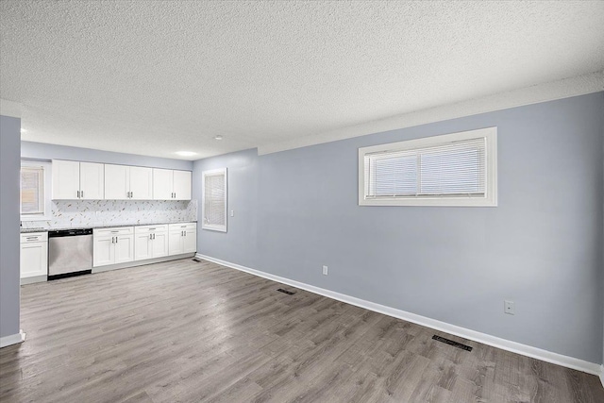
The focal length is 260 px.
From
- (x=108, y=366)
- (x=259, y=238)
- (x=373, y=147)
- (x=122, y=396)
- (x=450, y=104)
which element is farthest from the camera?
(x=259, y=238)

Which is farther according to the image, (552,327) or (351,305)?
(351,305)

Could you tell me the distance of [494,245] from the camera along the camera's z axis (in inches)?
104

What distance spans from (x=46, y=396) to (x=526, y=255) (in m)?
4.10

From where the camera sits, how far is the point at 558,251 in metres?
2.34

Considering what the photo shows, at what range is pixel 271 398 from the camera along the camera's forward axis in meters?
1.91

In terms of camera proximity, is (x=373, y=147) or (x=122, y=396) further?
(x=373, y=147)

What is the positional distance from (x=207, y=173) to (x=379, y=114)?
4462 mm

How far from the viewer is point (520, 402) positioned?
1.88 meters

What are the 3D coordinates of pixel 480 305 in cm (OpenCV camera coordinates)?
(184, 107, 271)

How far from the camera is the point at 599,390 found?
6.51ft

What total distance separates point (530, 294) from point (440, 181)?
1.35 m

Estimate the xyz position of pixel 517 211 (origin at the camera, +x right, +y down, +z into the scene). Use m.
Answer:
(2.06, 0.10, 2.52)

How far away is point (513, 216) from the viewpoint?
8.35 ft

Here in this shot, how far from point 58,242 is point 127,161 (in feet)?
6.58

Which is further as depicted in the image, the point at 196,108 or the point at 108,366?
the point at 196,108

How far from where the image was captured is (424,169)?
3139mm

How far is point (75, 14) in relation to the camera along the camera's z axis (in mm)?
1503

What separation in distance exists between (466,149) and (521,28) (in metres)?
1.38

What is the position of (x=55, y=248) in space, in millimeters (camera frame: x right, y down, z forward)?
(-4404, 842, 4707)

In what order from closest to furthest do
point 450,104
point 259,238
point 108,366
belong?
1. point 108,366
2. point 450,104
3. point 259,238

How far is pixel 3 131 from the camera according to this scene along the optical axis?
2693 millimetres

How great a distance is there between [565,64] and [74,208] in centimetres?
756
